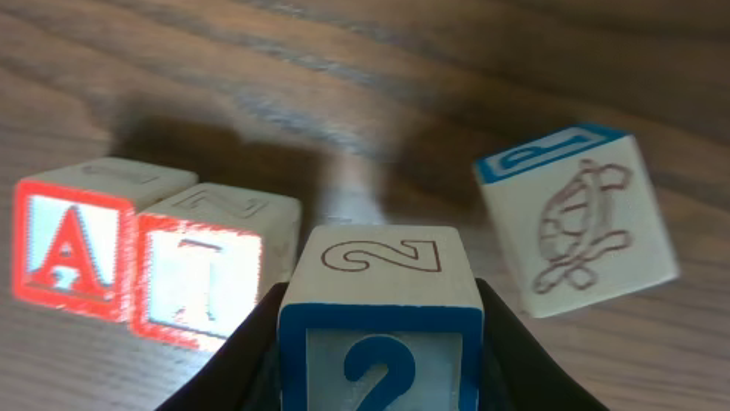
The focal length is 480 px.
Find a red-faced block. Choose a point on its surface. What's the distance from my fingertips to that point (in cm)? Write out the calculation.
Where the fingertips would meet: pixel (369, 319), depth ≈ 9.5 cm
Red-faced block: pixel (216, 250), depth ≈ 10.4 cm
Ahead = object depth - fingertip depth = 10.4 - 9.5 = 0.9 cm
Right of the fingertips ≈ -3.3 cm
Down from the fingertips ≈ -1.2 cm
Total distance = √(ahead² + right² + down²) = √(0.9² + (-3.3)² + (-1.2)²) = 3.6 cm
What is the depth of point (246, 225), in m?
0.106
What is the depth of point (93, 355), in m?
0.147
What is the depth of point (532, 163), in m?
0.098
